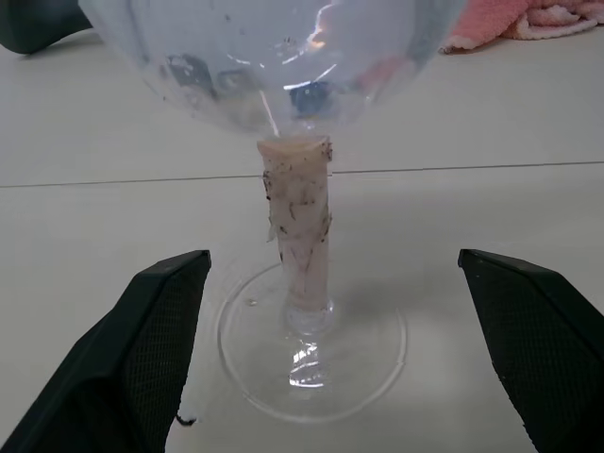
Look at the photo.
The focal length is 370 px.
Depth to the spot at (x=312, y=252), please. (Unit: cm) 11.3 cm.
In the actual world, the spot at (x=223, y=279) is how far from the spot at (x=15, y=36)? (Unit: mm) 439 mm.
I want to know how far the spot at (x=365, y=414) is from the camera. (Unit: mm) 124 mm.
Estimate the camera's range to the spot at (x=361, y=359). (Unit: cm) 13.9 cm.
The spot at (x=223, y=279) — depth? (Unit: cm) 17.1 cm.
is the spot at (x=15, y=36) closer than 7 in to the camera No.
